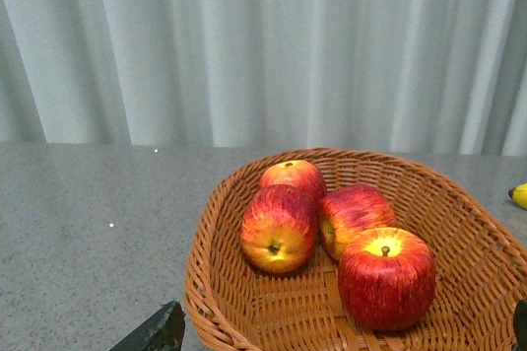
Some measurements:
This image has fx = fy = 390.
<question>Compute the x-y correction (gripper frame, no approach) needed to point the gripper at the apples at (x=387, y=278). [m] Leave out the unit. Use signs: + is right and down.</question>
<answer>(+0.041, +0.081)</answer>
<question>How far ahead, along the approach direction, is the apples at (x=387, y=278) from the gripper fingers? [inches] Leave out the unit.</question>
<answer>4.6</answer>
